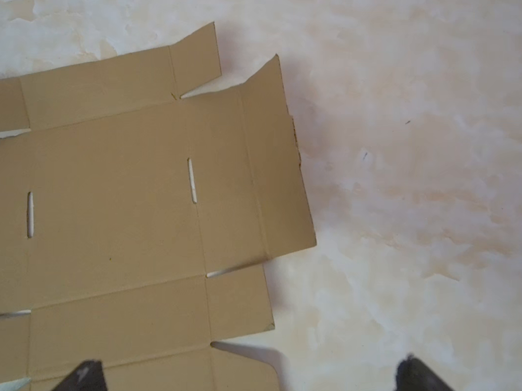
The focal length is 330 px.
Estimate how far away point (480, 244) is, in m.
0.263
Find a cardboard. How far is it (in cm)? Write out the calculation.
Position in the image: (110, 155)
Opposite edges: (58, 68), (102, 293)
Size in pixels = sqrt((102 - 58)**2 + (293 - 68)**2) = 229 px
Real size ~ 20.5 cm
Distance from the camera = focal length * real size / size in pixels = 330 * 20.5 / 229 = 29.5 cm
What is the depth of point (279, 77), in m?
0.263
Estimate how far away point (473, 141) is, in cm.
28.2
